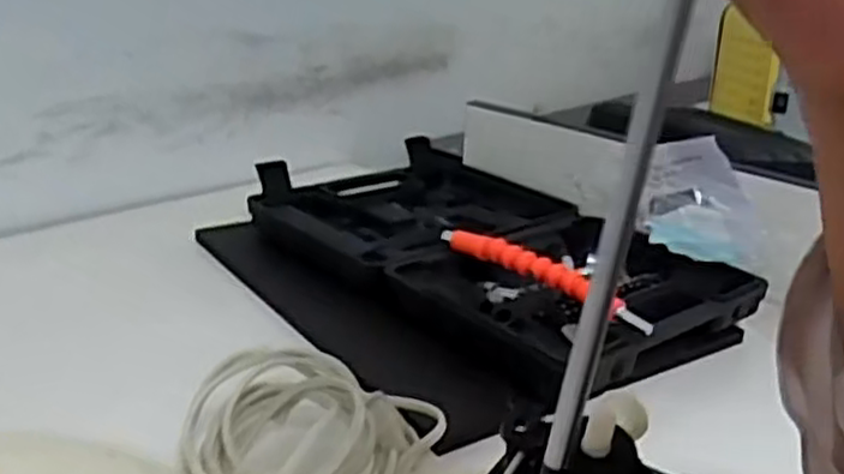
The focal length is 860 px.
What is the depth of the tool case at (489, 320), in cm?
62.7
